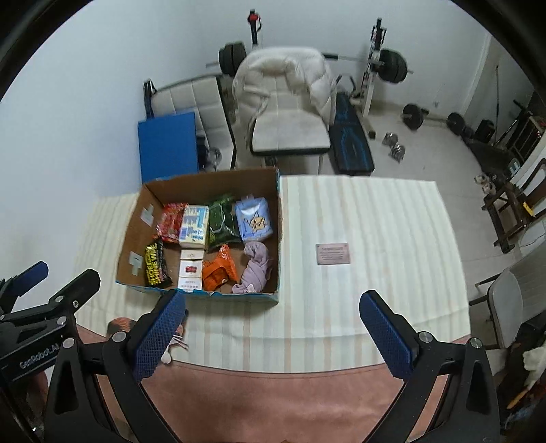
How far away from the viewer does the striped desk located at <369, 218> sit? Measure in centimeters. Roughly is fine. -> 48
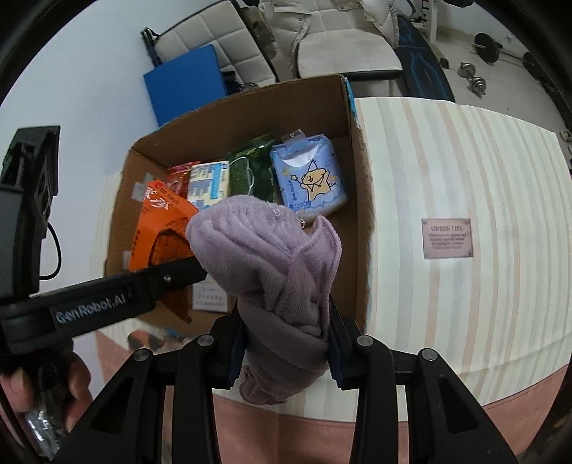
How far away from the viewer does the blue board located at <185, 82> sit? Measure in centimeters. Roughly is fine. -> 58
